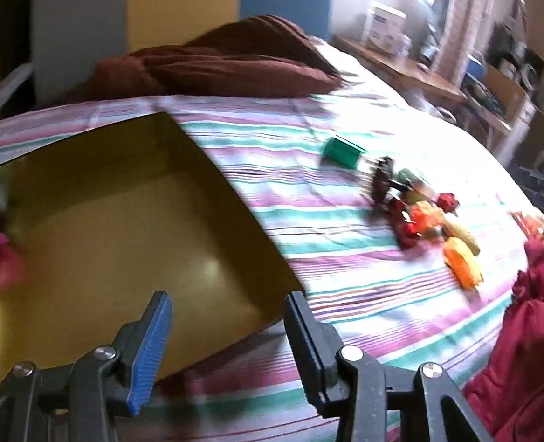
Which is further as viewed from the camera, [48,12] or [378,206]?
[48,12]

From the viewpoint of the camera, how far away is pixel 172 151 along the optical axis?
0.329 m

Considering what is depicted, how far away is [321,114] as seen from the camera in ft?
1.663

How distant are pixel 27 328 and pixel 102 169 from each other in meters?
0.210

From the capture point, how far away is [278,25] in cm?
56.6

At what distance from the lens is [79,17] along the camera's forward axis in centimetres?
61.0

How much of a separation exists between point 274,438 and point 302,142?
0.380 m

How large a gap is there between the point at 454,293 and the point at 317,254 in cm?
18.3

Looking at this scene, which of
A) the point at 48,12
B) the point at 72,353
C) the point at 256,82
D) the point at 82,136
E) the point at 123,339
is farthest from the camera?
the point at 48,12

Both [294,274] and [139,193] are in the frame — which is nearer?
[294,274]

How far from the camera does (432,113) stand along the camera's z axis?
3.535 feet

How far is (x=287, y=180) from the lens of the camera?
1.161 ft

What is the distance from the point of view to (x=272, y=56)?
0.565 metres

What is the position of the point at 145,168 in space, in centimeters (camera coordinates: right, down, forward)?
(-14.9, -6.3, 31.4)

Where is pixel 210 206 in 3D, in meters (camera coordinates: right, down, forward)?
(-0.062, -0.015, 0.287)

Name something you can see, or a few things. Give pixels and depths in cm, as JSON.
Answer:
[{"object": "brown pillow", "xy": [224, 64], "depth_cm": 46.0}, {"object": "shallow gold box", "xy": [122, 251], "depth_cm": 23.7}]

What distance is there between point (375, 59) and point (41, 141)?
3.795 ft

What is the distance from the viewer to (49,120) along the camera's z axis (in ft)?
1.186
